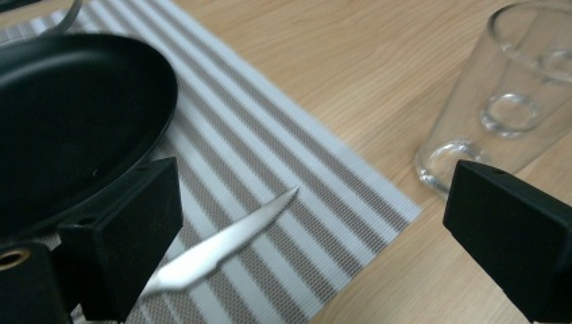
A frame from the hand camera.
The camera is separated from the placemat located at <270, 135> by 0.243 m.
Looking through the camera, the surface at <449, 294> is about 0.172 m away.
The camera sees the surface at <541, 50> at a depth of 0.163 m.
